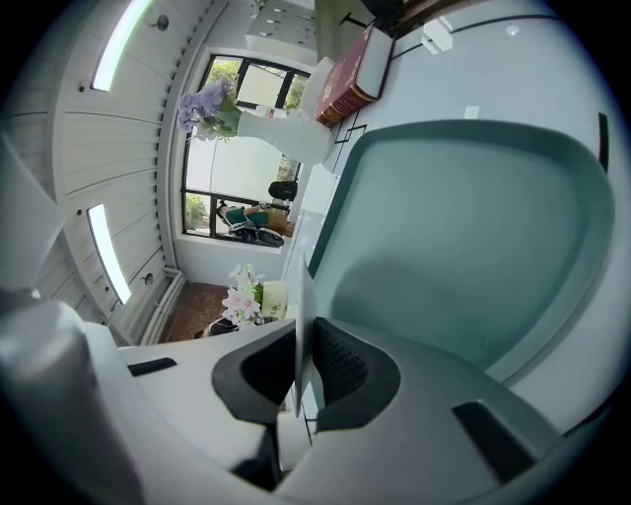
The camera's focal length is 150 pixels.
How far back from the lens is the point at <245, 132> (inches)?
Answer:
About 10.0 inches.
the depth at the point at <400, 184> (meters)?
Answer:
About 0.124 meters.
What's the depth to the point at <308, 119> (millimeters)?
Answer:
About 260 millimeters.
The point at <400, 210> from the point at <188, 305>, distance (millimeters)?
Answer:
About 3818 millimeters.
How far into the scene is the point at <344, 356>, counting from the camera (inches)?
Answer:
About 2.6 inches.
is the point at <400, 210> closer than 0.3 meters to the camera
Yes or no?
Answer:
Yes.
